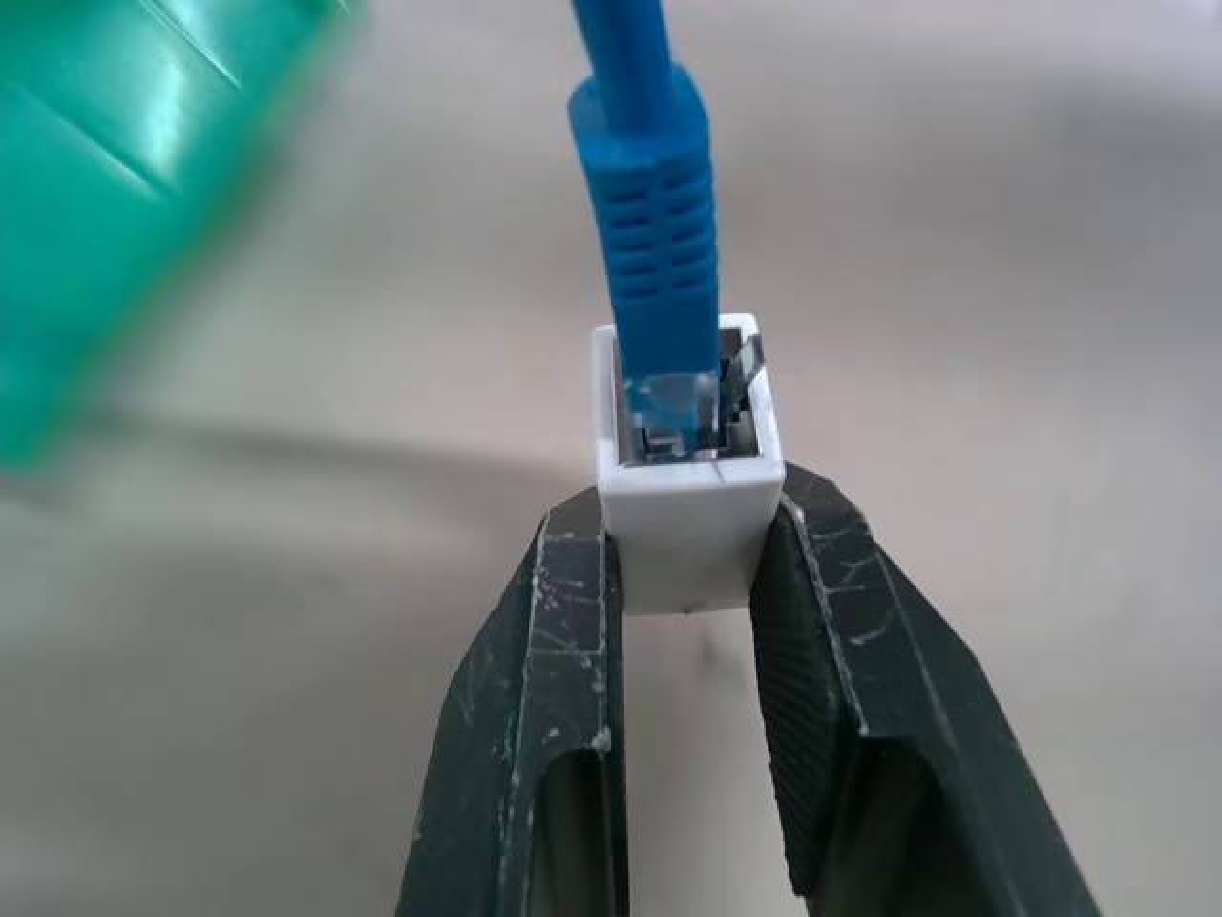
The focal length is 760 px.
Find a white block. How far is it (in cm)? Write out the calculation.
Pixel: (690, 524)
Edge pixels: (596, 470), (783, 464)
Size in the image = sqrt((783 - 596)**2 + (470 - 464)**2) = 187 px
Physical size ~ 1.9 cm
Depth = focal length * physical size / size in the image = 760 * 1.9 / 187 = 7.7 cm
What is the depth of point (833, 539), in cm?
7.3
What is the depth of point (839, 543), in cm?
7.2
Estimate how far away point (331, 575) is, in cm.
11.4
